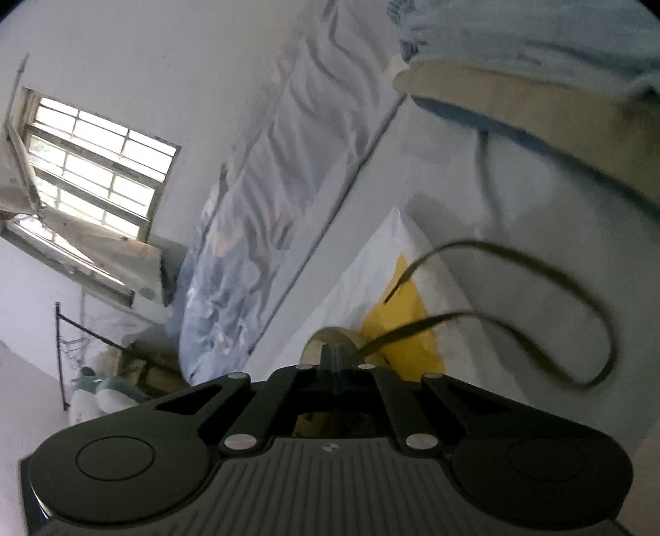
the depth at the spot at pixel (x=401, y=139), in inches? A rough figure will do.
The spot at pixel (x=401, y=139) appears at a camera distance of 16 inches.
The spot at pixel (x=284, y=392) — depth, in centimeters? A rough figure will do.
Along the camera's viewing axis, the spot at pixel (x=284, y=392) is 8 centimeters out.
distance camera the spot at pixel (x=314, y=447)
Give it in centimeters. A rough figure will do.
The distance from the camera to the spot at pixel (x=314, y=447) is 6 centimeters.
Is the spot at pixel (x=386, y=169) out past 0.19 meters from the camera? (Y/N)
Y
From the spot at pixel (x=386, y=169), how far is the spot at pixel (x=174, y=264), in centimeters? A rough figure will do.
The estimated distance from the spot at pixel (x=174, y=264) to the spot at pixel (x=386, y=169) is 128 centimeters.
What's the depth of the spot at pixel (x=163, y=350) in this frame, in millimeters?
The spot at pixel (x=163, y=350) appears at a camera distance of 1609 millimeters.
